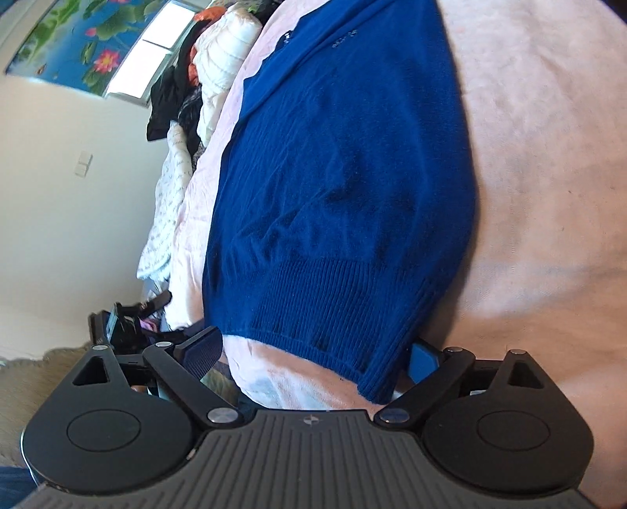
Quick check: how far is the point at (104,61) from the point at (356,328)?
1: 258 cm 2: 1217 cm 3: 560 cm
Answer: 1
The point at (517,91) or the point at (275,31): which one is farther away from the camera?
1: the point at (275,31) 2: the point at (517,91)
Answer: 1
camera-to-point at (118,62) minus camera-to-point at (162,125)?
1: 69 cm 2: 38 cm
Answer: 2
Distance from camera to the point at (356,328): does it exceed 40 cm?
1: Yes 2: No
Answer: 2
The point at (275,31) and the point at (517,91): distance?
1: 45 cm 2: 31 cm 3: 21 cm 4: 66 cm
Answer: 4
